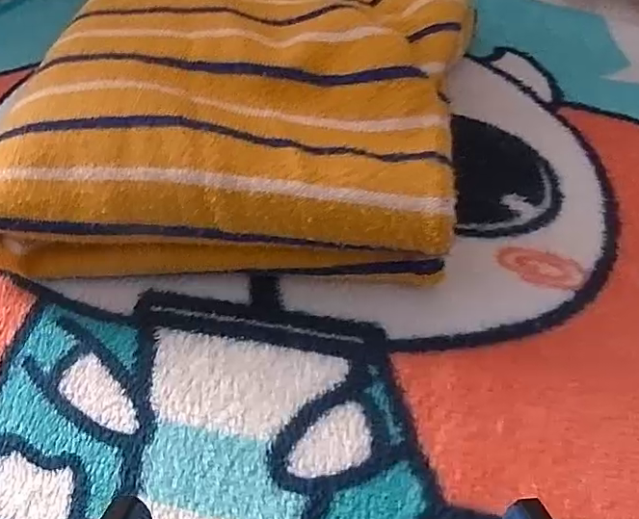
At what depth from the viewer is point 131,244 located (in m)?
0.227

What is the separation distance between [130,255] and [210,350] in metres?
0.052

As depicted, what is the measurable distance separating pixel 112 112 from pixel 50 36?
0.234m

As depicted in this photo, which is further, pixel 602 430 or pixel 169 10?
pixel 169 10

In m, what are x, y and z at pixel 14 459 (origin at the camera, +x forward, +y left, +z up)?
(0.192, 0.115, -0.071)

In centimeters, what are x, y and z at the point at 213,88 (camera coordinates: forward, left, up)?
(23.3, 4.3, 7.1)

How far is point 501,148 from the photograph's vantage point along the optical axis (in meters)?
0.290

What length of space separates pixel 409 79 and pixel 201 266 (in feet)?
0.356

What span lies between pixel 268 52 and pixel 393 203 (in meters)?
0.094

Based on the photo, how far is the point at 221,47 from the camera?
0.241 metres

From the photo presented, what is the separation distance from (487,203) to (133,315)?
0.163 metres

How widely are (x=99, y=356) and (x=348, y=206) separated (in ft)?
0.370

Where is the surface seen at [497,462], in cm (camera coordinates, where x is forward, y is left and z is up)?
(19.0, -6.2, -6.9)

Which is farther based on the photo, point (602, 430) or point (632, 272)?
point (632, 272)

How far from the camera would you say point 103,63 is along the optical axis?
0.777ft

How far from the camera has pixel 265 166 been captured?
202 mm

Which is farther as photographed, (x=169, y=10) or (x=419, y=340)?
(x=169, y=10)

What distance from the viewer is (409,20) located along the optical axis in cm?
26.3

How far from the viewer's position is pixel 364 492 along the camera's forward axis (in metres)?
0.185

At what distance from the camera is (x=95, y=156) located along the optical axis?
212mm

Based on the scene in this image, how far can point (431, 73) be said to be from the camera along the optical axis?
24.1 cm
